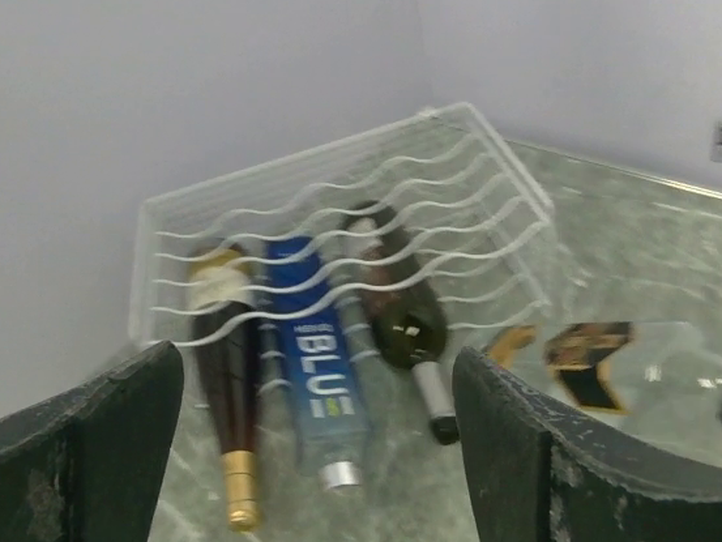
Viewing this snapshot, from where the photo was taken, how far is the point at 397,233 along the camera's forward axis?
1.963ft

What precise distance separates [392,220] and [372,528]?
1.013ft

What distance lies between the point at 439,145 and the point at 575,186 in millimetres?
211

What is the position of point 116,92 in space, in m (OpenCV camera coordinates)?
(-0.249, -0.182, 0.568)

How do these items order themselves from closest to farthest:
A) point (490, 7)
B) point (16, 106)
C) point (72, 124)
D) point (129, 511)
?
point (129, 511), point (16, 106), point (72, 124), point (490, 7)

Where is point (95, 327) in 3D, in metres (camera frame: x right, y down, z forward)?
(-0.307, 0.065, 0.637)

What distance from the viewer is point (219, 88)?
65.2 cm

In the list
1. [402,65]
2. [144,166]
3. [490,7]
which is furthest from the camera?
[402,65]

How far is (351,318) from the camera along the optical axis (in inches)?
23.22

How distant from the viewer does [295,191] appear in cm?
62.5

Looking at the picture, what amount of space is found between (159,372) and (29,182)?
504 mm

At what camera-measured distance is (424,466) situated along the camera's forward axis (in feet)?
1.59

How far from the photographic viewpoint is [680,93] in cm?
66.6

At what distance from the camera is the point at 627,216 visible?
65.7 cm

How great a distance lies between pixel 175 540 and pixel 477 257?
1.388ft

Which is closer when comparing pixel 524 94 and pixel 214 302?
pixel 214 302

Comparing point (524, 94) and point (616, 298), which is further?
point (524, 94)

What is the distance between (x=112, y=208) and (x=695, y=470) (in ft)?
2.05

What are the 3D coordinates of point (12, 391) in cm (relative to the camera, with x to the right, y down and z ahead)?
(-37.8, 13.0, 58.9)

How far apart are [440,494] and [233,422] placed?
0.19 metres

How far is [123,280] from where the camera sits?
25.38 inches

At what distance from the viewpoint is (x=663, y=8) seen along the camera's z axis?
625 mm
